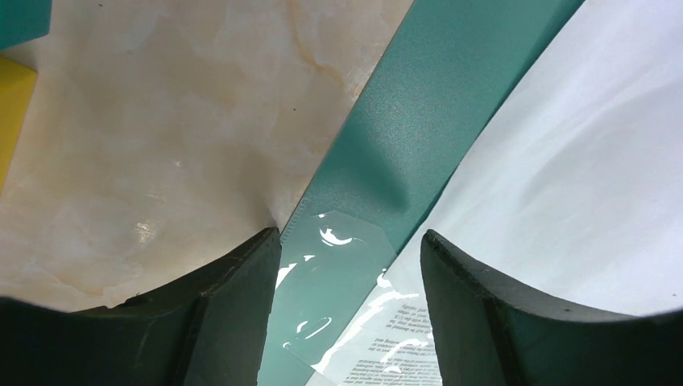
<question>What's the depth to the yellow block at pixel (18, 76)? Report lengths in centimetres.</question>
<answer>9.2</answer>
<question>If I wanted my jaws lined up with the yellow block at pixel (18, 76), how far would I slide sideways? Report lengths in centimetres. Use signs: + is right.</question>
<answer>-8.8</answer>
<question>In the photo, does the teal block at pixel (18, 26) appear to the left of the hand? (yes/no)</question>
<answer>yes</answer>
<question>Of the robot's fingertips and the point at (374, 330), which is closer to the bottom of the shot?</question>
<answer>the point at (374, 330)</answer>
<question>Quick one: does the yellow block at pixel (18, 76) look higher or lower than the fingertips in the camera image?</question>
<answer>higher</answer>
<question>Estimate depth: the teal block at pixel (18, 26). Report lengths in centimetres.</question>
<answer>8.1</answer>
